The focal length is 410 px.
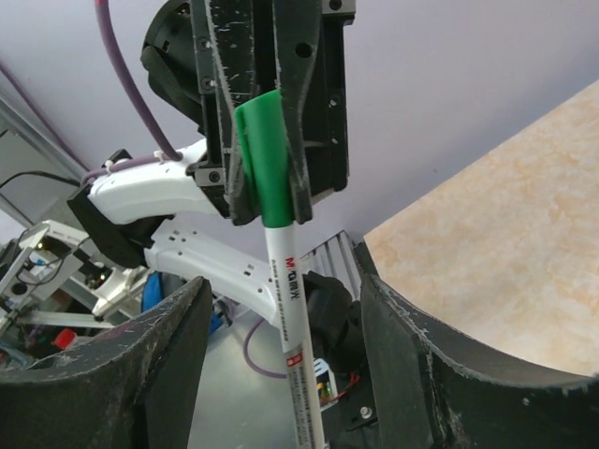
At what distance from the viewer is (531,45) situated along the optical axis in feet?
2.217

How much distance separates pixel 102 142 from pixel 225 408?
505 millimetres

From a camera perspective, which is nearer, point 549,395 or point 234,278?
point 549,395

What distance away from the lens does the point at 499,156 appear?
684mm

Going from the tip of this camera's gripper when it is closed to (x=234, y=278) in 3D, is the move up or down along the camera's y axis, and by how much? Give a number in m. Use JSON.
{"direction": "down", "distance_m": 0.044}

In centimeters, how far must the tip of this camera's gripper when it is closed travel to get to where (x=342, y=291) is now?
36.7

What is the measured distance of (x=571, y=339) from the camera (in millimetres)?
411

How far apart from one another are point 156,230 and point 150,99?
290 mm

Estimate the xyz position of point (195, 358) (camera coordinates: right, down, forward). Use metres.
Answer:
(-0.032, 0.041, 0.123)

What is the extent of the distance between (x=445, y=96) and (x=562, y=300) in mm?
407

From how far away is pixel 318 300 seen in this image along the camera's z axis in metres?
0.491

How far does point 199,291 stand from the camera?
12.8 centimetres

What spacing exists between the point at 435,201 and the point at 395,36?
0.283 m

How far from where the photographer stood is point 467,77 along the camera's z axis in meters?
0.695

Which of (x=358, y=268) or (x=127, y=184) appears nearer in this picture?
(x=127, y=184)

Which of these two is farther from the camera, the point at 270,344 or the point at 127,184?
the point at 270,344

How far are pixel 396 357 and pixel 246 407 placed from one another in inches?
23.90

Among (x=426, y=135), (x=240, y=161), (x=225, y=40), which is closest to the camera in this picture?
(x=240, y=161)

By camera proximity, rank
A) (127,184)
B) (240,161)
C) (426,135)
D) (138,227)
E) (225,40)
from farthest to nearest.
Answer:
(426,135)
(138,227)
(127,184)
(225,40)
(240,161)

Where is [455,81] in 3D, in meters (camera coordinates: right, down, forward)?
(0.269, -0.246, 0.697)

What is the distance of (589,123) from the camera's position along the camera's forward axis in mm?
606

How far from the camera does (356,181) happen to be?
77.9 cm

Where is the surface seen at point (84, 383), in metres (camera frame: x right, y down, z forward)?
(-0.032, 0.023, 0.059)

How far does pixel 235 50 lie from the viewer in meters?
0.171

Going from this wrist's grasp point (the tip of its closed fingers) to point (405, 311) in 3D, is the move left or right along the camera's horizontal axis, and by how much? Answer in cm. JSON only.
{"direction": "right", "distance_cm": 3.3}

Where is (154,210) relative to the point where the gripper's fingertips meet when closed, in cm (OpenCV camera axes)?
(-14.8, -3.7, 27.7)

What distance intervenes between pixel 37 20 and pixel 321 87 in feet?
2.081
